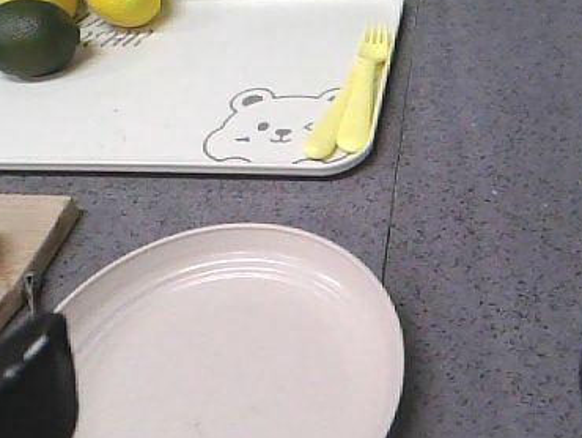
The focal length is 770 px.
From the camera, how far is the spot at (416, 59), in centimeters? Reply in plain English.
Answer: Looking through the camera, the spot at (416, 59) is about 61.6 centimeters away.
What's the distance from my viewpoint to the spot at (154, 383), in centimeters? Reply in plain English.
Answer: The z-distance from the camera to the spot at (154, 383) is 42.1 centimeters.
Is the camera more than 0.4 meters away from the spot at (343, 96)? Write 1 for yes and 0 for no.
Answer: 1
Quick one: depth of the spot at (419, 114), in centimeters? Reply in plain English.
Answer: The camera is separated from the spot at (419, 114) by 56.1 centimeters.
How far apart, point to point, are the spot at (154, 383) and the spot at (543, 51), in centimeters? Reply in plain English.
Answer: A straight line from the spot at (154, 383) to the spot at (543, 51) would be 39.0 centimeters long.
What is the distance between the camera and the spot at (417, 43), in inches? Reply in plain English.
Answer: Measured from the camera, the spot at (417, 43) is 25.0 inches away.
